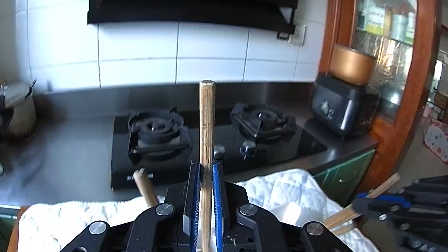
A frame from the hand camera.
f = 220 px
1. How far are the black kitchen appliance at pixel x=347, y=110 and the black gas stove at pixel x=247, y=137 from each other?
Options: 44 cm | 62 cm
44 cm
